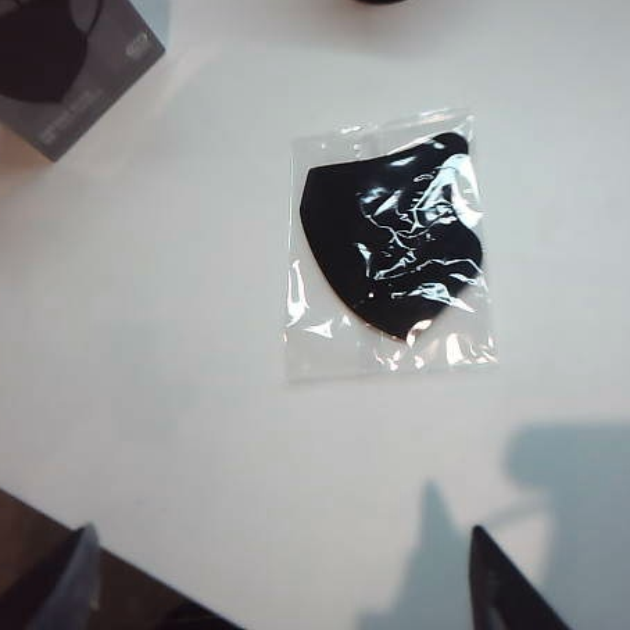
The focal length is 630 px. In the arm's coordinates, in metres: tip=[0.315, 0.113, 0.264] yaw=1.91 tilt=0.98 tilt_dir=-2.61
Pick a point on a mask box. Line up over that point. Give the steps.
Mask box: pixel (42, 43)
Where the gripper would land: (459, 560)
Offset right in the image ≈ -0.235 m
Offset up in the image ≈ 0.295 m
Image right, in the arm's axes = (cos(yaw), sin(yaw)) = (cos(1.91), sin(1.91)) = (-0.333, 0.943)
Image up, in the arm's axes = (-sin(yaw), cos(yaw)) = (-0.943, -0.333)
Move = offset right × image right + offset up × image up = -0.235 × (-0.333, 0.943) + 0.295 × (-0.943, -0.333) = (-0.200, -0.320) m
New position = tip + move = (0.315, 0.113) + (-0.200, -0.320) = (0.115, -0.207) m
Distance to move = √((-0.200)² + (-0.320)²) = 0.377 m
Lined up before the move (within 0.02 m)? 0.377 ≥ 0.02, so no
